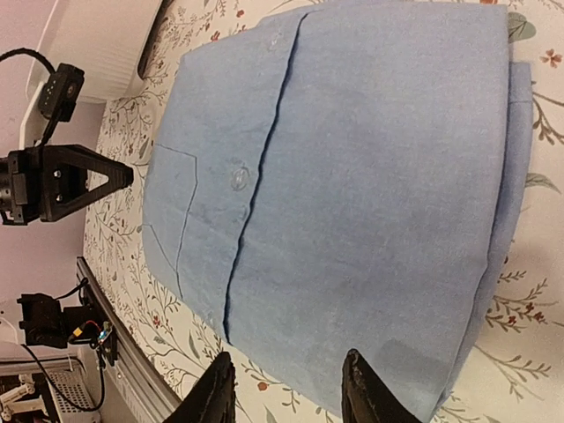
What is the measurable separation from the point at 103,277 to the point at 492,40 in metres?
0.568

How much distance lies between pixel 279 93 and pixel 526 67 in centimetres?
13.9

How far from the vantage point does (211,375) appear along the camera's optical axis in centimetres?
7.6

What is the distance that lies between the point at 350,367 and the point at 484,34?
15.7 cm

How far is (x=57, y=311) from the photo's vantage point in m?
0.386

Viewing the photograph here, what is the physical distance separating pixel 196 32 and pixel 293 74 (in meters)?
0.210

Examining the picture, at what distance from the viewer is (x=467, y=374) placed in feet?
0.365

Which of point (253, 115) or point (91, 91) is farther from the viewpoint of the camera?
point (91, 91)

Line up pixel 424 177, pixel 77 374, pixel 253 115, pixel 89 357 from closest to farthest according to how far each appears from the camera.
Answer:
pixel 424 177, pixel 253 115, pixel 89 357, pixel 77 374

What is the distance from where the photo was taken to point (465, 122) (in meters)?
0.113

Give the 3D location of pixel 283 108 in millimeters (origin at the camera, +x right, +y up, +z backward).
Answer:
(0, 59, -168)

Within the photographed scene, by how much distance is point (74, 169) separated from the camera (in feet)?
0.750

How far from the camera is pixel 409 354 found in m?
0.114

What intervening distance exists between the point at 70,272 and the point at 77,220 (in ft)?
0.444

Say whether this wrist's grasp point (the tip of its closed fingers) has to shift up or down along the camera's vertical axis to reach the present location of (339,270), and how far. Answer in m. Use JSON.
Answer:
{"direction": "up", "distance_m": 0.025}

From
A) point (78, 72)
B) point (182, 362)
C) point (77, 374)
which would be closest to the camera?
point (78, 72)

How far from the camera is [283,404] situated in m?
0.181

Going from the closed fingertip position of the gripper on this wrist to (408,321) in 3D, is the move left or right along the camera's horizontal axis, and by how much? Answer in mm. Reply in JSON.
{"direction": "right", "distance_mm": 53}

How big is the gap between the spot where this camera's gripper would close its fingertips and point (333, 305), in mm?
48

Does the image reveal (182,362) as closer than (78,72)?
No

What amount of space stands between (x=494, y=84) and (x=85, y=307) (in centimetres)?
60.4

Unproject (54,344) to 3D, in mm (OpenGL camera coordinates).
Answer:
(-375, -219, -358)

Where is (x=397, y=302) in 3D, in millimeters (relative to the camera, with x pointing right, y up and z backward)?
(50, -40, -120)

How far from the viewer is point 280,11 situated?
0.210 meters

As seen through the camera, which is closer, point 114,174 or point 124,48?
point 114,174

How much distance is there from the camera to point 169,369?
28.4 centimetres

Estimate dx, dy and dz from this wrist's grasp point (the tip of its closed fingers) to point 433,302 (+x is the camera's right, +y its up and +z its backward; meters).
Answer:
(0.062, 0.013, -0.019)
